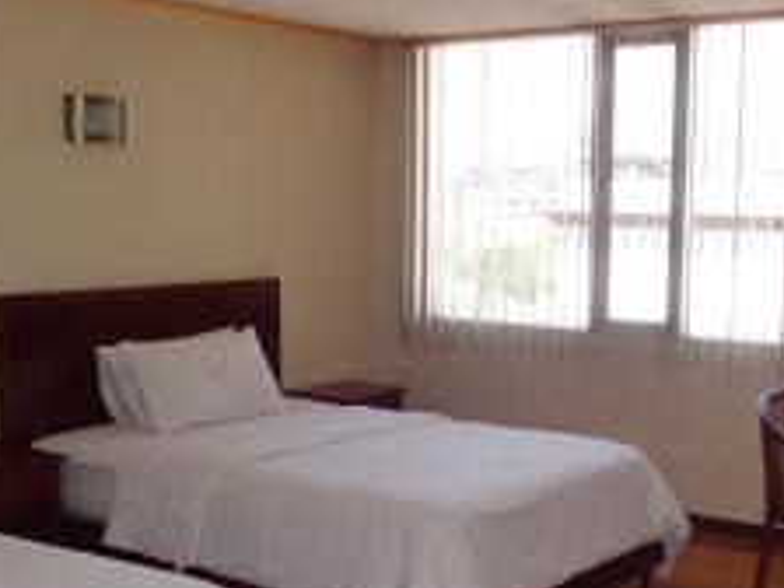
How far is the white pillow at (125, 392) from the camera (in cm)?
467.6
